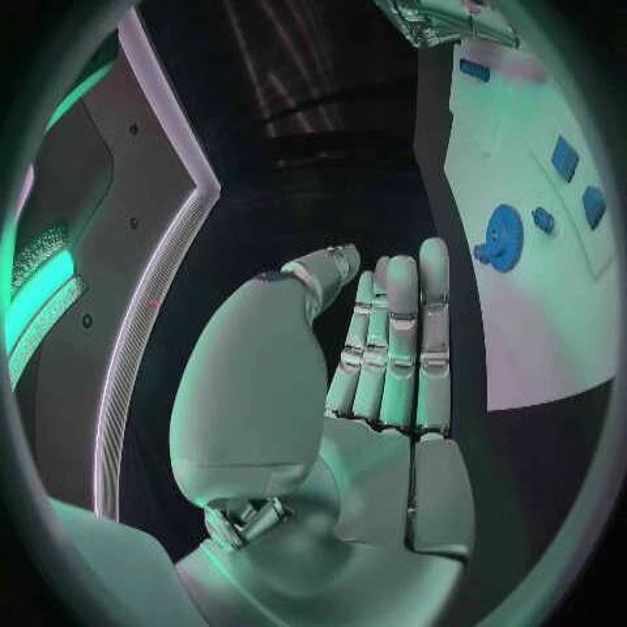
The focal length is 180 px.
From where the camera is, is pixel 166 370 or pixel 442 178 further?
pixel 166 370

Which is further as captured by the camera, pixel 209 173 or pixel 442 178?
pixel 209 173

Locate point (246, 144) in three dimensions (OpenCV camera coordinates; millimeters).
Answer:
(-581, -1141, 1161)

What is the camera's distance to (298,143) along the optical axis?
1077 millimetres

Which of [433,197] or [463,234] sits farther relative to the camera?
[433,197]

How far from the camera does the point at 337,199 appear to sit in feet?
3.098

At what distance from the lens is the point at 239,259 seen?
0.956 metres

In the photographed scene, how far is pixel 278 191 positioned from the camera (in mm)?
1124

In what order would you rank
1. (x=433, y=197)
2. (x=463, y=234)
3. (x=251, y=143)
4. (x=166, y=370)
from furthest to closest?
1. (x=251, y=143)
2. (x=166, y=370)
3. (x=433, y=197)
4. (x=463, y=234)

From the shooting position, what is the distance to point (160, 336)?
90.8 cm

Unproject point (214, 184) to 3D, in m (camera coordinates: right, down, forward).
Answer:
(-0.959, -0.984, 1.358)

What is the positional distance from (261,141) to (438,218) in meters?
1.391

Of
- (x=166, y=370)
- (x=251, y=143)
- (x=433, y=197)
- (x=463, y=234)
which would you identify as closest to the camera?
(x=463, y=234)

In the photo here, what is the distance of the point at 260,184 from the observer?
1240mm

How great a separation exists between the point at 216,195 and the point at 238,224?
2.009 ft

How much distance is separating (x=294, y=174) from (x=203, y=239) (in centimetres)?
80.6

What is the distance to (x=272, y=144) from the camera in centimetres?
112.5

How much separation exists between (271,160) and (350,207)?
0.847 meters

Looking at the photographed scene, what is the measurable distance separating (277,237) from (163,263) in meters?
0.919

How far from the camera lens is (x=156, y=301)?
0.951m

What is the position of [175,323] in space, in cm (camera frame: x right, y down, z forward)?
(-88.5, 5.0, 91.3)

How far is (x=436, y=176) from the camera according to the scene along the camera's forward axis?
1.136 ft

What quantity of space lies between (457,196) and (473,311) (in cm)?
17.9
